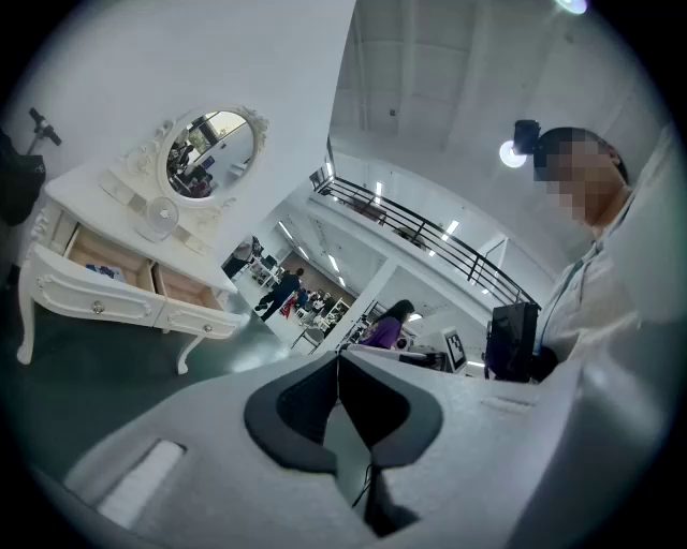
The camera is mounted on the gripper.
[INFO] further back: the point at (418, 272) or the point at (375, 262): point at (375, 262)
[INFO] depth at the point at (271, 198) (m): 1.19
[INFO] relative depth the point at (309, 287) wrt the point at (312, 421) (m): 5.38
[INFO] the point at (426, 297) camera distance (m): 3.33
[INFO] viewer distance to the point at (263, 183) (m): 1.03
[INFO] the point at (426, 297) ↔ the point at (263, 183) distance (m): 3.58
[INFO] distance from the point at (309, 287) to the point at (375, 262) (m): 2.57
